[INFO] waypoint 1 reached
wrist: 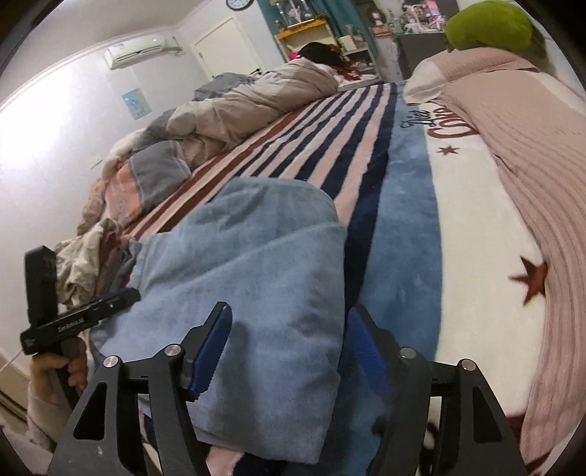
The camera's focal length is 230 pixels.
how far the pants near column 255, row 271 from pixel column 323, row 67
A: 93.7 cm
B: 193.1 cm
B
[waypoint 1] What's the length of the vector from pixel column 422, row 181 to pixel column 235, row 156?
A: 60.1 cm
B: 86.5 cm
A
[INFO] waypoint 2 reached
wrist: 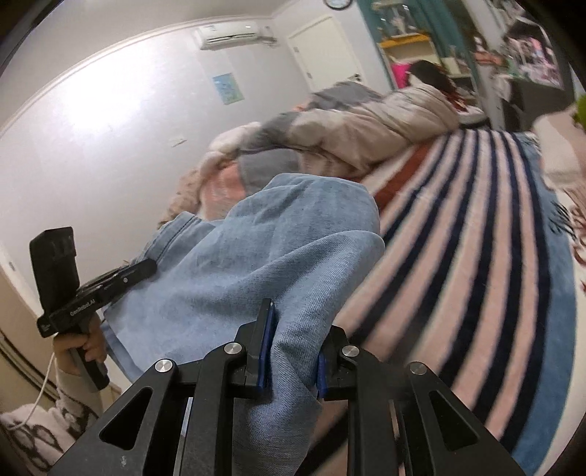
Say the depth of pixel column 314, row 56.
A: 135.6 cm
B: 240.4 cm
B
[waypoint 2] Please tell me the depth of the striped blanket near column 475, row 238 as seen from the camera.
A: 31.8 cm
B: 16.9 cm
A
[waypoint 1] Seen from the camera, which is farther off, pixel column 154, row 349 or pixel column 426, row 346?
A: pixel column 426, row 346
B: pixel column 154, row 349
B
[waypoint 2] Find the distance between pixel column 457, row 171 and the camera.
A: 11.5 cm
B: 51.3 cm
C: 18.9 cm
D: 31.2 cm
B
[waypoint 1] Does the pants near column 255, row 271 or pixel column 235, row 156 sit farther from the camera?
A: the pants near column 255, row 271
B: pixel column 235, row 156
B
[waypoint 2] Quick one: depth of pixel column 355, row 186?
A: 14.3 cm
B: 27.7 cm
A
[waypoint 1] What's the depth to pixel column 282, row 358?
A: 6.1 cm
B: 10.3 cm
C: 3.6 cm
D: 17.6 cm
B
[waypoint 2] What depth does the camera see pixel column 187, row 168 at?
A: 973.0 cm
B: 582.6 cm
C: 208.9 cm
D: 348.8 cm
C
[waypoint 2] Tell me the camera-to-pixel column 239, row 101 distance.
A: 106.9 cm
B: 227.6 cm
B
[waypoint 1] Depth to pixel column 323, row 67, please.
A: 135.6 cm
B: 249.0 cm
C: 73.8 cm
A
